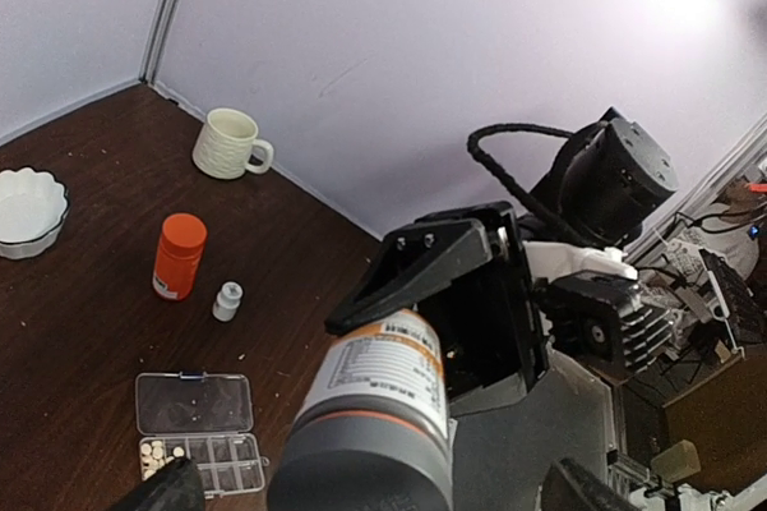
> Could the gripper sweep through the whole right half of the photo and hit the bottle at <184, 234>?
no
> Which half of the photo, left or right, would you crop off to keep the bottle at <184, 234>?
right
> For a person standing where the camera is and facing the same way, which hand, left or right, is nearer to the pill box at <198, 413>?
left
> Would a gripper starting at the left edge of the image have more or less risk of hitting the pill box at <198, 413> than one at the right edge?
more
